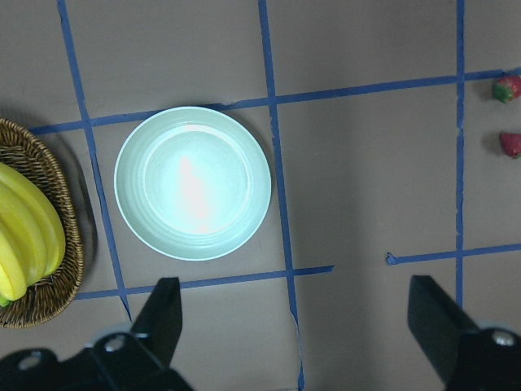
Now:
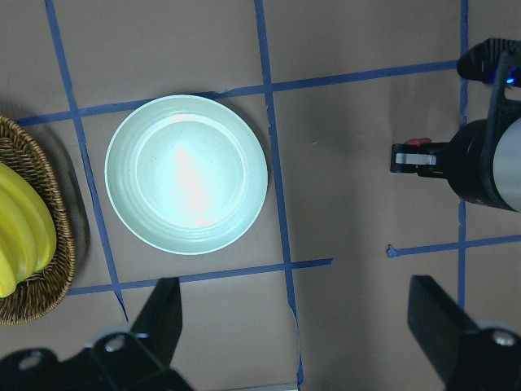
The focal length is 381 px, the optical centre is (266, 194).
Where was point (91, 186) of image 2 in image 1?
[100, 193]
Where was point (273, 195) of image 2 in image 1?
[276, 203]
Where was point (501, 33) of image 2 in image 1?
[496, 50]
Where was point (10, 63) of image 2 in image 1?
[25, 74]
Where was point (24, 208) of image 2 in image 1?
[35, 213]
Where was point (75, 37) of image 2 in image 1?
[88, 51]
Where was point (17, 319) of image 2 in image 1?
[25, 323]
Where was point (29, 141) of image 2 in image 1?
[42, 149]
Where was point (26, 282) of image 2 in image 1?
[34, 286]
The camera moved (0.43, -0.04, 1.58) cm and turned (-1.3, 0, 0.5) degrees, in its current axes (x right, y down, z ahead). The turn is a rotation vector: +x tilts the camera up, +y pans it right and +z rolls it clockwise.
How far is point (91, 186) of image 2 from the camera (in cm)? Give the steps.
In image 1: (100, 193)
Lens distortion: small
With the camera's turn undone = (100, 193) rotated by (1.3, 0, -0.5) degrees = (100, 186)
Shift in x = 100 − 91 = 9 px, too small to triangulate
Depth by eye ≈ 48.8 cm
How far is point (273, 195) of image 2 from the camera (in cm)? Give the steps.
In image 1: (276, 203)
Lens distortion: small
With the camera's turn undone = (276, 203) rotated by (1.3, 0, -0.5) degrees = (276, 194)
Shift in x = 276 − 273 = 3 px, too small to triangulate
Depth by eye ≈ 49.6 cm
